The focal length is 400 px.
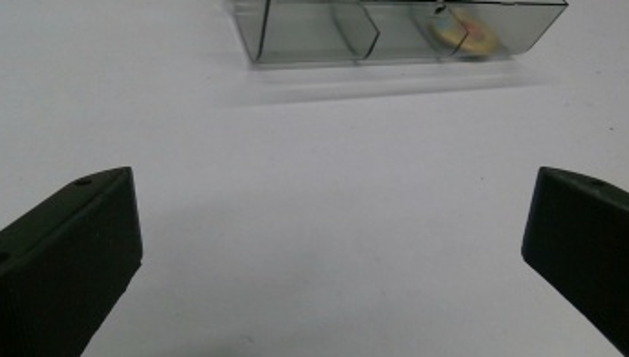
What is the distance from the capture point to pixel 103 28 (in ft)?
0.637

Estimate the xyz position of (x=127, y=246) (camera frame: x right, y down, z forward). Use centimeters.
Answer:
(-3.9, 1.4, 8.1)

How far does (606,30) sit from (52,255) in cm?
39.4

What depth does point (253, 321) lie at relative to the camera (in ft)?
0.442

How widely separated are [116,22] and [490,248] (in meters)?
0.211

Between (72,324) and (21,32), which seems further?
(21,32)

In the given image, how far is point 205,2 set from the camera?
225 mm

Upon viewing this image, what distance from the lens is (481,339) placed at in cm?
15.0

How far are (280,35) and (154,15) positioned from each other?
7.6 centimetres

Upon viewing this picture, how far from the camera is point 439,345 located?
145mm

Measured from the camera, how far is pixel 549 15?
0.758ft

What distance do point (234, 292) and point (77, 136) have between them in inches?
3.60

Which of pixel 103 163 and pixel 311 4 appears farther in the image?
pixel 311 4

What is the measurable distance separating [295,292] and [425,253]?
58mm

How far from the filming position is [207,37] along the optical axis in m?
0.208

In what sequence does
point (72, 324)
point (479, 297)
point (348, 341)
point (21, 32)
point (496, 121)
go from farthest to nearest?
point (496, 121) > point (21, 32) > point (479, 297) > point (348, 341) > point (72, 324)

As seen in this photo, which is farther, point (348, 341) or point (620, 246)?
point (348, 341)

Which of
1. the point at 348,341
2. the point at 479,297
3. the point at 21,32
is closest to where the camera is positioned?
the point at 348,341

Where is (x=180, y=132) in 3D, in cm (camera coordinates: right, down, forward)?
(-5.8, -2.0, 17.1)

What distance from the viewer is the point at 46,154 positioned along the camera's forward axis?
150 mm

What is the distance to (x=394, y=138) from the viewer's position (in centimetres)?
19.8

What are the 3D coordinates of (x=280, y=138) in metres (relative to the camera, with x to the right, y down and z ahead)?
(-0.015, -0.018, 0.181)

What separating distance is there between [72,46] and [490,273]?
215 millimetres
